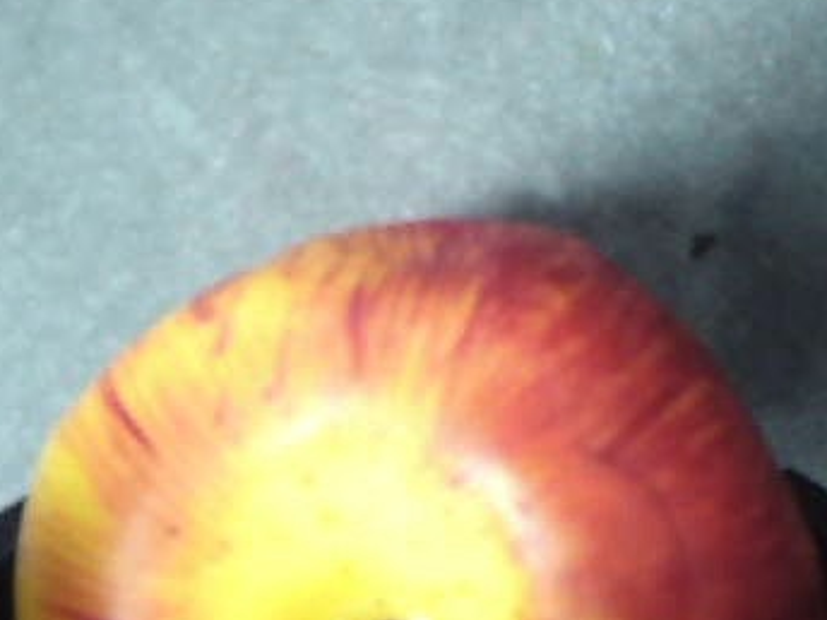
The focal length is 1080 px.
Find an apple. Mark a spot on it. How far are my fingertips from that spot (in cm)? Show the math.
Where the fingertips would meet: at (434, 509), depth ≈ 12.3 cm
Apple: at (419, 534), depth ≈ 7.8 cm
Ahead = object depth - fingertip depth = 7.8 - 12.3 = -4.5 cm
Right of the fingertips ≈ -0.1 cm
Down from the fingertips ≈ -0.9 cm
Distance = sqrt(ahead^2 + right^2 + down^2) = sqrt((-4.5)^2 + (-0.1)^2 + (-0.9)^2) = 4.6 cm
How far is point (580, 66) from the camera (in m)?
0.140
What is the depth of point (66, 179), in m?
0.148
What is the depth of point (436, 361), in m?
0.080
